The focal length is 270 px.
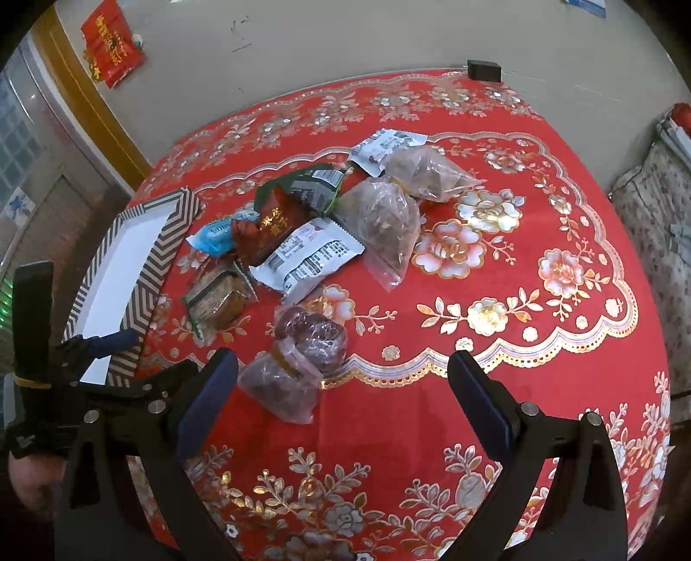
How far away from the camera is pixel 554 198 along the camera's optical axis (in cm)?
19.4

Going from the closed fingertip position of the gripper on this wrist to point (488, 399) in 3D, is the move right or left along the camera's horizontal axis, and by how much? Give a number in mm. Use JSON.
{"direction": "right", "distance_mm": 49}

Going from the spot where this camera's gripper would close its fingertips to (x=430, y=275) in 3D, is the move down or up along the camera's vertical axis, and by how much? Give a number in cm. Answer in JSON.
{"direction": "up", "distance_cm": 4.2}

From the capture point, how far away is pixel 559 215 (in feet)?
0.61

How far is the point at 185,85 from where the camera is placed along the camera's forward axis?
0.44m

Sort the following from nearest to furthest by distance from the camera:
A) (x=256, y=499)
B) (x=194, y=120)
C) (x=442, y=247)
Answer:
(x=256, y=499) < (x=442, y=247) < (x=194, y=120)

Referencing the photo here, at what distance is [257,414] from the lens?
0.562 ft

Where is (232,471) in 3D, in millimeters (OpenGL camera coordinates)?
(-82, -142, -151)

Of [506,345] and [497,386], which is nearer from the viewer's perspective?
[497,386]

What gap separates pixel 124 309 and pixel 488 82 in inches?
28.31

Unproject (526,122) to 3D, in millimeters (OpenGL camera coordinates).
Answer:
(266, 232, -263)

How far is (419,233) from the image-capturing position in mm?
214

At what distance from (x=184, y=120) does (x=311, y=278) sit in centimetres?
68.7

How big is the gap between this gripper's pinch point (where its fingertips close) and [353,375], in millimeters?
50

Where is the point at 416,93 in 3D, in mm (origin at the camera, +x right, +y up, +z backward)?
(127, 322, -356)

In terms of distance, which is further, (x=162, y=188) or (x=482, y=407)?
(x=162, y=188)

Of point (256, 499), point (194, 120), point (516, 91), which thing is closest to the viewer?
point (256, 499)

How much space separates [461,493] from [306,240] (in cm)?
22.0

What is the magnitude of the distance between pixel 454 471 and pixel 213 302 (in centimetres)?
21.8

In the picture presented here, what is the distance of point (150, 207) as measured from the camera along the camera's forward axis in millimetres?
327

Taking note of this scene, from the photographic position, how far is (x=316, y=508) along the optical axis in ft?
0.42

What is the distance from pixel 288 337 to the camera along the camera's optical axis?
0.15m

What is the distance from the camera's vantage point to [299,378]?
5.71 inches

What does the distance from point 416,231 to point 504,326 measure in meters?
0.10

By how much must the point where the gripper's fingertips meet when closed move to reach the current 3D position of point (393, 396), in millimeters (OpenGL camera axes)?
(32, -37, -29)

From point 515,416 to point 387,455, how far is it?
104mm

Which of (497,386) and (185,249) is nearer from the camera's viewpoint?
(497,386)
